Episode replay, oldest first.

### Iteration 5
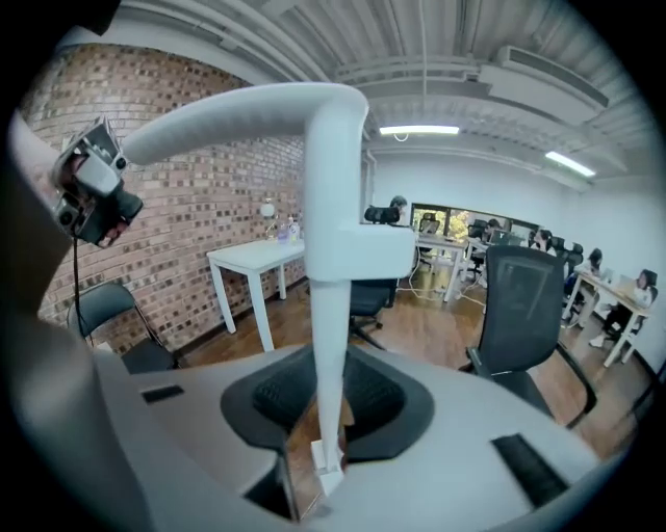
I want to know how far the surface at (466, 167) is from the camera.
~249 cm

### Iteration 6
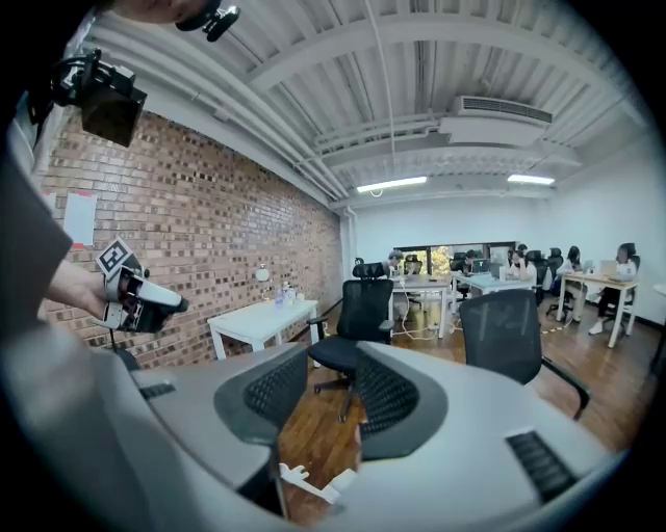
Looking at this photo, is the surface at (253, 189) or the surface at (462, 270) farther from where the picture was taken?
the surface at (462, 270)
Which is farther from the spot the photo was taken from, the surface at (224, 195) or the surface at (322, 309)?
the surface at (322, 309)
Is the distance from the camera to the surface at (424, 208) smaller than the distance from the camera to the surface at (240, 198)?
nope
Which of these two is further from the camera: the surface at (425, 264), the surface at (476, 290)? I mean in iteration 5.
the surface at (425, 264)
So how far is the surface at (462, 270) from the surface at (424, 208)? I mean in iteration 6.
~189 cm
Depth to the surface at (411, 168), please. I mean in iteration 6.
~285 cm
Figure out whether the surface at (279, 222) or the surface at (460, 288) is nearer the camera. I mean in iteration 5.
the surface at (279, 222)
